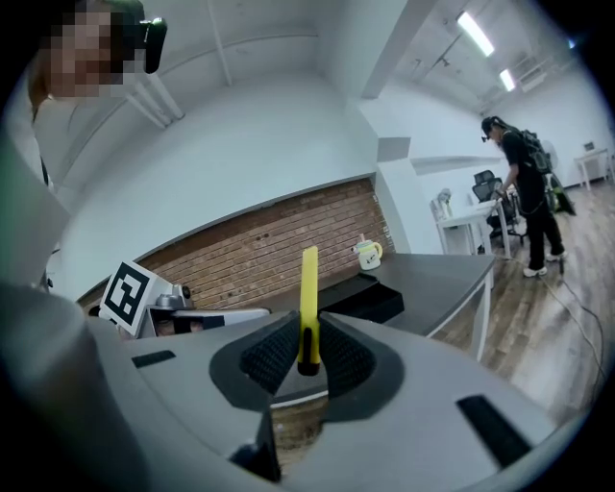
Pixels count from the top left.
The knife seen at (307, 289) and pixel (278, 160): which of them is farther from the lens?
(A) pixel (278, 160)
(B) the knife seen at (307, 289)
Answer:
(A) pixel (278, 160)
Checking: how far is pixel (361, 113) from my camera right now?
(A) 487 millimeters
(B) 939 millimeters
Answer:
(B) 939 millimeters
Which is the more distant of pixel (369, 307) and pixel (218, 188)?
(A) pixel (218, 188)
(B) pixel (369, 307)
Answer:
(A) pixel (218, 188)
